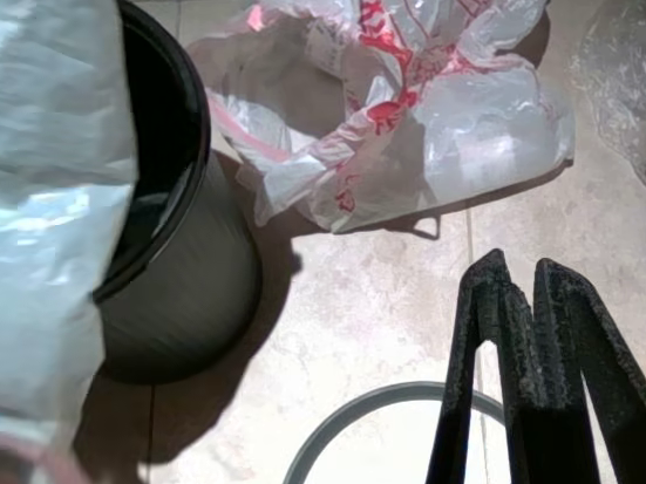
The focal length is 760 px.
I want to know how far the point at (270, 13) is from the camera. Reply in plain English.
It's about 24 in away.
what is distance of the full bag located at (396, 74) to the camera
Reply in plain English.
Roughly 22 in from the viewpoint.
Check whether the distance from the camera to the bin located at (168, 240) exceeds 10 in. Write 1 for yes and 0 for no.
1
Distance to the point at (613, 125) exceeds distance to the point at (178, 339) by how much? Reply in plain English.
By about 5 in.
